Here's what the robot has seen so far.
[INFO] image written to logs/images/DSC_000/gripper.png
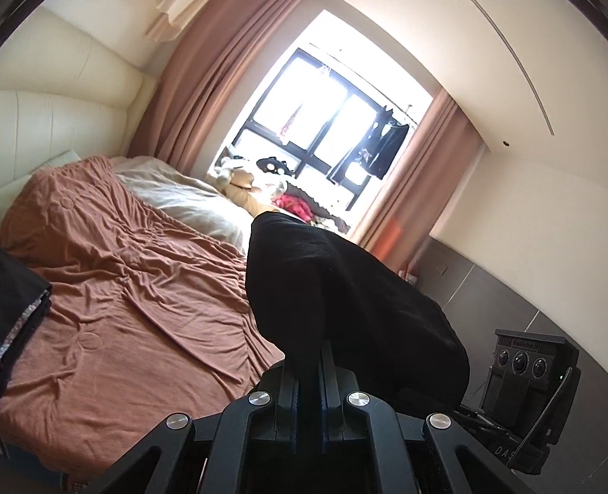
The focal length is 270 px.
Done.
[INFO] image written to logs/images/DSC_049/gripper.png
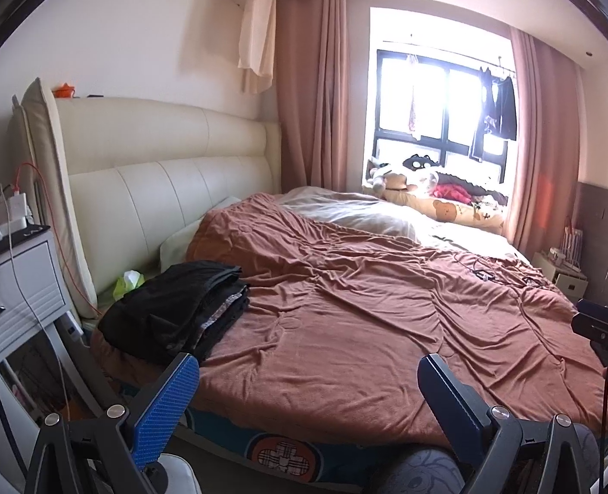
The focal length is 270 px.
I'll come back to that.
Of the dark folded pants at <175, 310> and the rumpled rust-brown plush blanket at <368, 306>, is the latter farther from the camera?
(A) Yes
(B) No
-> (A) Yes
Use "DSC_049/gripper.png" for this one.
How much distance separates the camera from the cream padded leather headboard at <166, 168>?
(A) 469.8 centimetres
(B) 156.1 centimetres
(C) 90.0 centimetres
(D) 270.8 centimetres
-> (C) 90.0 centimetres
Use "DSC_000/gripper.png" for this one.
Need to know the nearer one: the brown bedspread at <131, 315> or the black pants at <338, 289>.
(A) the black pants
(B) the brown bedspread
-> (A) the black pants
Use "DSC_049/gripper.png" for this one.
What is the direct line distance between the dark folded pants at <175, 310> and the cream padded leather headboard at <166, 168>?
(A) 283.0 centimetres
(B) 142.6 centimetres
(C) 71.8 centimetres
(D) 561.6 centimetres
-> (C) 71.8 centimetres
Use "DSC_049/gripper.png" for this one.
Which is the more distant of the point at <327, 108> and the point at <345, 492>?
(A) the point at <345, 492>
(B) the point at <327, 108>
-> (B) the point at <327, 108>
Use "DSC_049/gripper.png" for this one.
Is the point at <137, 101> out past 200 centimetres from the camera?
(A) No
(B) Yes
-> (A) No
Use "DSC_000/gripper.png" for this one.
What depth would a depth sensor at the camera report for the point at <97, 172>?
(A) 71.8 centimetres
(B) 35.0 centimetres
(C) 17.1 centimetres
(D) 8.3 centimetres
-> (A) 71.8 centimetres
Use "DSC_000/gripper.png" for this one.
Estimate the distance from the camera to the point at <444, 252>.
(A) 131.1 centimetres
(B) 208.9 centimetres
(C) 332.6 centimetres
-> (B) 208.9 centimetres
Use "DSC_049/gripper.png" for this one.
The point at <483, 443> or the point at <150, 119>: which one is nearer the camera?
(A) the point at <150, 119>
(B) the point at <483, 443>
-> (B) the point at <483, 443>
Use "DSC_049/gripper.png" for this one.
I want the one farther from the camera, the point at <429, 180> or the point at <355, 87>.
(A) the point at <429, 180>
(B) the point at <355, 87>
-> (A) the point at <429, 180>
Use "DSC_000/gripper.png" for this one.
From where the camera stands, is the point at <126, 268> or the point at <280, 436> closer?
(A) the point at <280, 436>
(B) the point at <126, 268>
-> (A) the point at <280, 436>
